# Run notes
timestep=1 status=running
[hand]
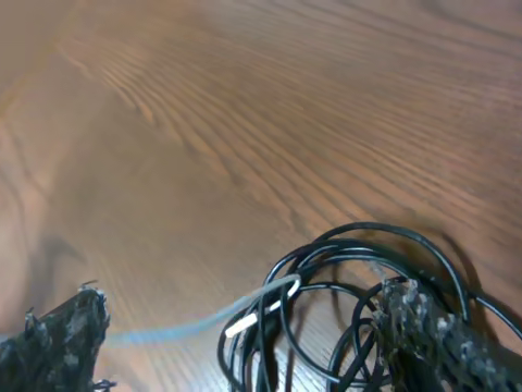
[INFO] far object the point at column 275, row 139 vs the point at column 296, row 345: The point at column 275, row 139.
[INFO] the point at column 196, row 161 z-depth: 386 millimeters.
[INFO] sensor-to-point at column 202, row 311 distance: 308 millimeters.
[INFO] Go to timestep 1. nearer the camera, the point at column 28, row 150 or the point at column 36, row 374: The point at column 36, row 374.
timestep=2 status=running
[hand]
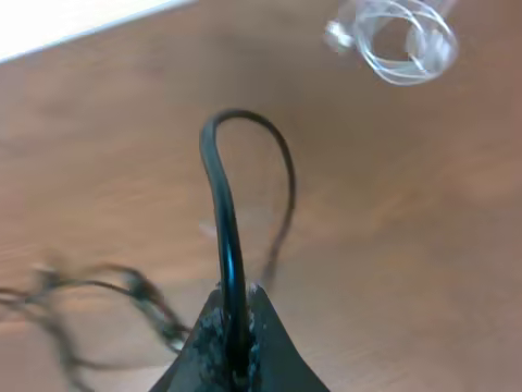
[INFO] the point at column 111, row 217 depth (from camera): 388 millimeters.
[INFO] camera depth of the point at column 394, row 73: 418 millimeters.
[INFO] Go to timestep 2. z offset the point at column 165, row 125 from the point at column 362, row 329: 56 millimeters.
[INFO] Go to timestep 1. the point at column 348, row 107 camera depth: 322 millimeters.
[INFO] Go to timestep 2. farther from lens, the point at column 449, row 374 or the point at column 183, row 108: The point at column 183, row 108.
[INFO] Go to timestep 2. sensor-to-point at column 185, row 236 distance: 381 millimeters.
